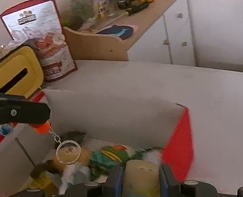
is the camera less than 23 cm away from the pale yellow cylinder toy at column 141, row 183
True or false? true
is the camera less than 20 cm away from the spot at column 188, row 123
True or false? false
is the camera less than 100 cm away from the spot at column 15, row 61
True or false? true
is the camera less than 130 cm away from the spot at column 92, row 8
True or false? true
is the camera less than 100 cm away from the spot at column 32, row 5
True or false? true
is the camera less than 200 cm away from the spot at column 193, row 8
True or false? true
